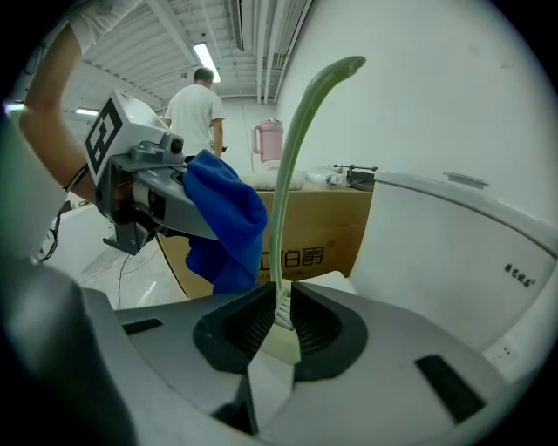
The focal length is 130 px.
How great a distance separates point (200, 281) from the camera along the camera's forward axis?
43.7 centimetres

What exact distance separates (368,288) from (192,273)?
1.898ft

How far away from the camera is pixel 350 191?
396 millimetres

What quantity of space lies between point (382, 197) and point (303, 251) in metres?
0.30

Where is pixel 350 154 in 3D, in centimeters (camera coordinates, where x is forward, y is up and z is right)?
(63.1, 35.9, 38.3)

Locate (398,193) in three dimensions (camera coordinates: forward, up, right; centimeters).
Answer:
(19.8, 4.9, 22.5)

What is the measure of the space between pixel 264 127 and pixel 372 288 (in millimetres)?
613

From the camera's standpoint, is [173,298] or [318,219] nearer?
[318,219]

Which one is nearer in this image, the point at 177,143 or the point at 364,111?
the point at 177,143

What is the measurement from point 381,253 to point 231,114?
181.78 inches

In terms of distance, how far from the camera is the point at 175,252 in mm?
378

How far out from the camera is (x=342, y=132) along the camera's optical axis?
0.67 m

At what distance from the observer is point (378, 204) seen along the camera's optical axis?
258 millimetres

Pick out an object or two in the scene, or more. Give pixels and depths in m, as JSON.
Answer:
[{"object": "cloth", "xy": [222, 221], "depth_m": 0.097}]

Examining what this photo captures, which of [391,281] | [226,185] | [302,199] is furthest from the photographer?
[302,199]

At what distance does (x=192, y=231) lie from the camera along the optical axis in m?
0.10

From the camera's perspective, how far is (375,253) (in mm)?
275

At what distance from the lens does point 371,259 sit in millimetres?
286
